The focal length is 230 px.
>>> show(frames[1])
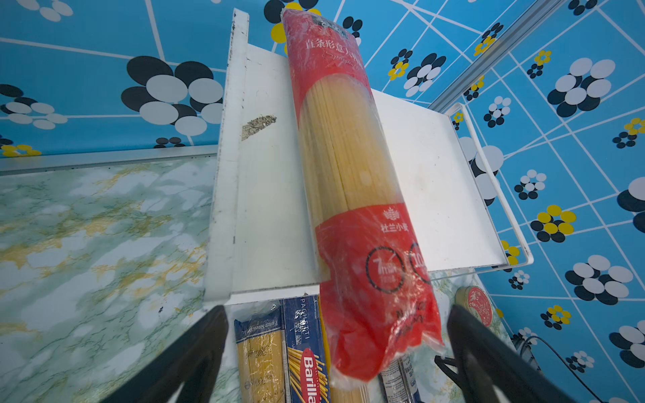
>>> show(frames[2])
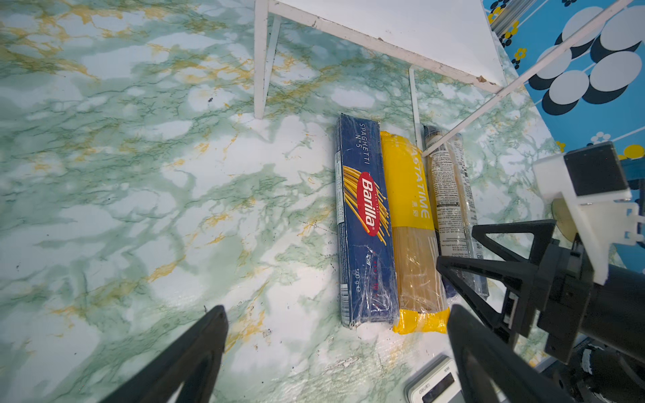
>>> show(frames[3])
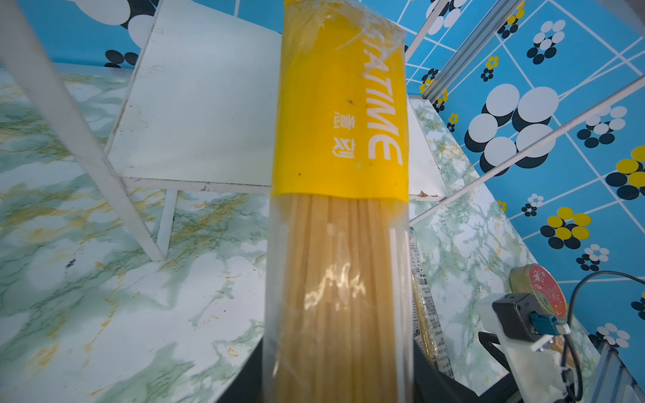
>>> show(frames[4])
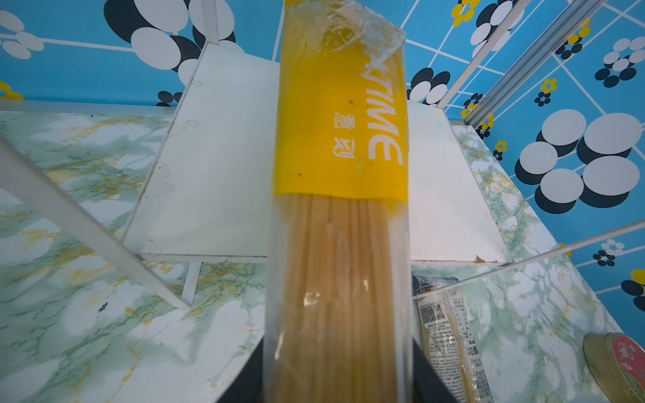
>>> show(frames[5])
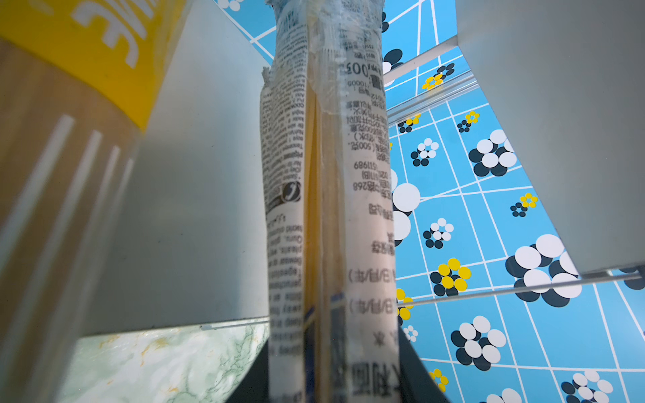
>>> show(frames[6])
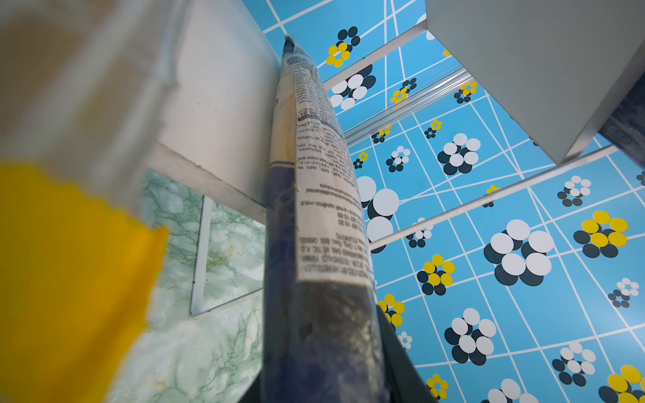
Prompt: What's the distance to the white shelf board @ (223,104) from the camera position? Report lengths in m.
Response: ~0.107 m

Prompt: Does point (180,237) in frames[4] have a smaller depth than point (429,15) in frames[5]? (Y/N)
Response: Y

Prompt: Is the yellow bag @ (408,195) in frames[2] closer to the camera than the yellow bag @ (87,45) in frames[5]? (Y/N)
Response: N

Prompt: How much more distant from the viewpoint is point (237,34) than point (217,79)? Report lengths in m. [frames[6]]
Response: ~0.050 m

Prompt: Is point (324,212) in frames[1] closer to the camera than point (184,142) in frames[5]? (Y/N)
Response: N

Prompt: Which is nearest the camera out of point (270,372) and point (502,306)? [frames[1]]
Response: point (270,372)

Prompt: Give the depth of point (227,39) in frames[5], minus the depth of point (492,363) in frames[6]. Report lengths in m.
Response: -0.347 m

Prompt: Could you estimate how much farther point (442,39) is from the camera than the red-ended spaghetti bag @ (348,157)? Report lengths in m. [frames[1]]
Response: ~0.378 m

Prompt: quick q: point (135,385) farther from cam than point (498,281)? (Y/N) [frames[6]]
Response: N

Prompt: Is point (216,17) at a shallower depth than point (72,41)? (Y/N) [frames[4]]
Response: Y

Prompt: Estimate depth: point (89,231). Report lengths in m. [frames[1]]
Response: ~0.353 m

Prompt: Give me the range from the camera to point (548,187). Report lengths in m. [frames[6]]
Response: ~0.546 m

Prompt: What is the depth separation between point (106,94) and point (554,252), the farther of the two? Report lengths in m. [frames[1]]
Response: ~0.261 m

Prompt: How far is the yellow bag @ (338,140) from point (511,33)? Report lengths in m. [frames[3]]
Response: ~0.744 m

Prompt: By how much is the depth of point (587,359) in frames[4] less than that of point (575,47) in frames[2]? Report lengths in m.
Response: 0.200 m

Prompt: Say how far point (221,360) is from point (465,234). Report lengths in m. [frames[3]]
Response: ~0.477 m

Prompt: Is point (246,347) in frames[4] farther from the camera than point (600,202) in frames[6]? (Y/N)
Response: N

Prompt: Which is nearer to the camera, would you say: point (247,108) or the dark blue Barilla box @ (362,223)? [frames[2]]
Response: the dark blue Barilla box @ (362,223)

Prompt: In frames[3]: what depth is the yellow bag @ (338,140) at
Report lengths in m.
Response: ~0.088 m

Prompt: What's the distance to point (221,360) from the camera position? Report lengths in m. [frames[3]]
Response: ~0.232 m

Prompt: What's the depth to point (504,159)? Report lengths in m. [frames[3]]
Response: ~0.629 m

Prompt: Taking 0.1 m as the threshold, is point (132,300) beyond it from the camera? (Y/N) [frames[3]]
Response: Y

